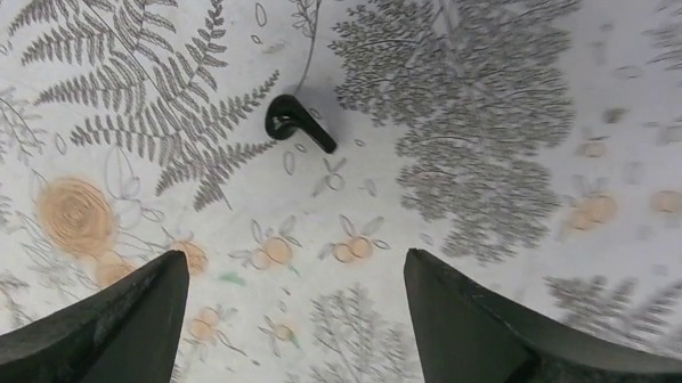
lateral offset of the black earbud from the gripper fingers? 0.3 centimeters left.
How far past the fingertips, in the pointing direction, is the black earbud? Roughly 6.6 centimeters.
